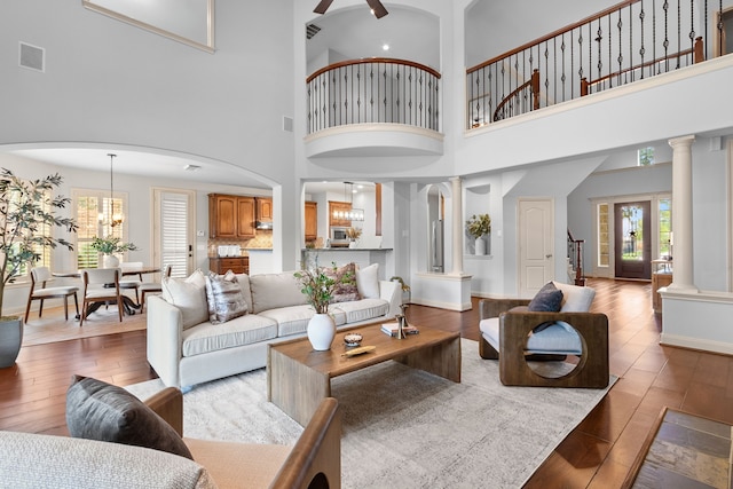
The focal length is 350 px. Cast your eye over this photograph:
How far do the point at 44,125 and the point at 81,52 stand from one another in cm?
94

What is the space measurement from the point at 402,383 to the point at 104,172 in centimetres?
748

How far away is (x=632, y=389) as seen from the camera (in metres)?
2.85

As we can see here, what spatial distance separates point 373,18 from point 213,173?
4.42 m

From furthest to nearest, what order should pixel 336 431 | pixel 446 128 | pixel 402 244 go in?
pixel 402 244
pixel 446 128
pixel 336 431

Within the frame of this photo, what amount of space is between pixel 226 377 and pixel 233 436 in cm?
102

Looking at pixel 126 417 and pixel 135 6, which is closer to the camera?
pixel 126 417

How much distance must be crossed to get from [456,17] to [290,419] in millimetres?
6270

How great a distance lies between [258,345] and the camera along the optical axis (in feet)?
10.5

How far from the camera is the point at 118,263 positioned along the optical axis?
5.79m

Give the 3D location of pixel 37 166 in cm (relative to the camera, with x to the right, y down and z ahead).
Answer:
(-574, -136, 618)

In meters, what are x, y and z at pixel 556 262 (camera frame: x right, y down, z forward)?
(3.81, 0.37, 7.13)

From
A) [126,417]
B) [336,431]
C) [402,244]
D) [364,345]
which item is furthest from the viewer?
[402,244]

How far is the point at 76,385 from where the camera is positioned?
1.01m

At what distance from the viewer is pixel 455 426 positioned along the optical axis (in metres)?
2.29

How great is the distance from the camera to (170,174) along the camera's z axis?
7527mm

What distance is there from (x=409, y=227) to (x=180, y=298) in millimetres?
4885

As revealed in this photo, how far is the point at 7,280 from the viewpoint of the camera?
3.54m

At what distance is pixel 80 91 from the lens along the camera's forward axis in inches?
154

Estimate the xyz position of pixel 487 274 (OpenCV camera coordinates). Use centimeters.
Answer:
(259, 64, 761)

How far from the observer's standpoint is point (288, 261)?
232 inches

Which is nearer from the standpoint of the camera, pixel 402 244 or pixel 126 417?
pixel 126 417

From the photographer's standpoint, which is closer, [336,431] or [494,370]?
[336,431]
